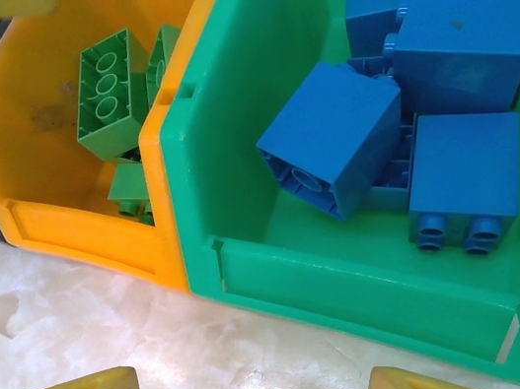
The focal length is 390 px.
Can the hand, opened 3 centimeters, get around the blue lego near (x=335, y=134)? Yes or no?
no

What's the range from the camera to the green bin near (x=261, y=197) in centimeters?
17.0

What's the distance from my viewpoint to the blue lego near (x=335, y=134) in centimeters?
12.2

